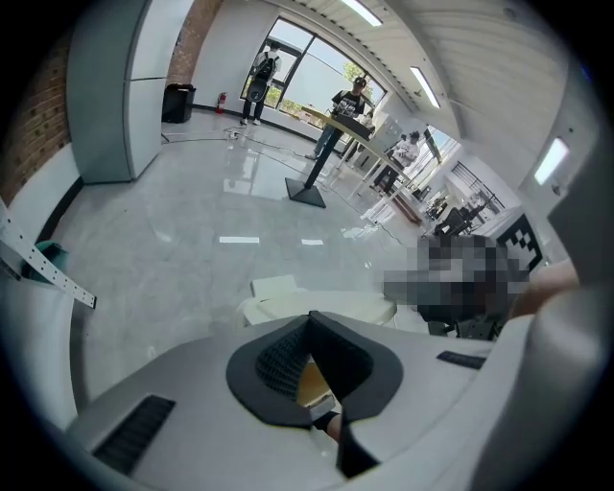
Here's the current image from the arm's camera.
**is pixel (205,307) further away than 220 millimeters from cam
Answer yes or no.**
Yes

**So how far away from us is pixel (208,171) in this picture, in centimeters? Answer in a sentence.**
Looking through the camera, pixel (208,171) is about 99.4 centimeters away.

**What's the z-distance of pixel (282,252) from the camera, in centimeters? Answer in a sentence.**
In camera coordinates, pixel (282,252) has a depth of 87.1 centimeters.

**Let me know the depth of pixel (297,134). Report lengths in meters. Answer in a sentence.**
The depth of pixel (297,134) is 3.230 meters.

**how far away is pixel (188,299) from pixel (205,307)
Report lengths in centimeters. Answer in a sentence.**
distance from pixel (205,307) to pixel (188,299) is roughly 8.3 centimeters

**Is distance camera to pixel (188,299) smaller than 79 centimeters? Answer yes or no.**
Yes

